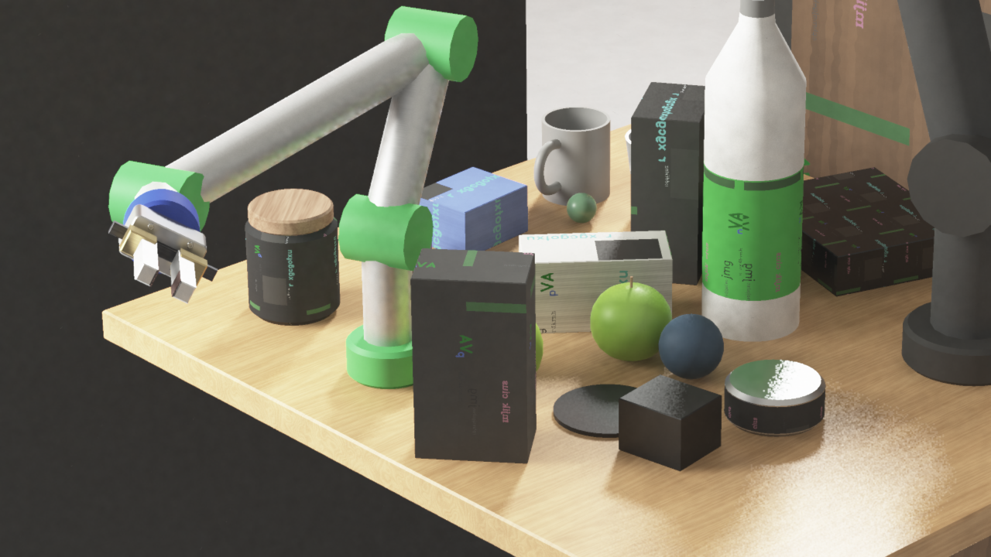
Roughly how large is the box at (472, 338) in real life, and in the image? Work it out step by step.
True size ≈ 17.5 cm
Opposite edges: (472, 251), (474, 461)
Apparent size = √((474 − 472)² + (461 − 251)²) = 210 px
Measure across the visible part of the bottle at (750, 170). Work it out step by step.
True size ≈ 8.7 cm
Opposite edges: (703, 170), (802, 171)
Apparent size = √((802 − 703)² + (171 − 170)²) = 99 px
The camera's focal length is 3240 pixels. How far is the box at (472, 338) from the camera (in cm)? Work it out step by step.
Depth = focal length × true size / apparent size = 3240 × 17.5 / 210 = 270.0 cm
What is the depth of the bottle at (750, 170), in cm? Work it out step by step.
Depth = focal length × true size / apparent size = 3240 × 8.7 / 99 = 284.7 cm
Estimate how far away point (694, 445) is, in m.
2.665
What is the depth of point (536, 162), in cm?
312.6
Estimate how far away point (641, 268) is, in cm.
288.1
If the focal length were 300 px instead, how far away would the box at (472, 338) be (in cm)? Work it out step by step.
Depth = focal length × true size / apparent size = 300 × 17.5 / 210 = 25.0 cm
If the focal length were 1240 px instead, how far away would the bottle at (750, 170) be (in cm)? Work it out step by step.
Depth = focal length × true size / apparent size = 1240 × 8.7 / 99 = 109.0 cm
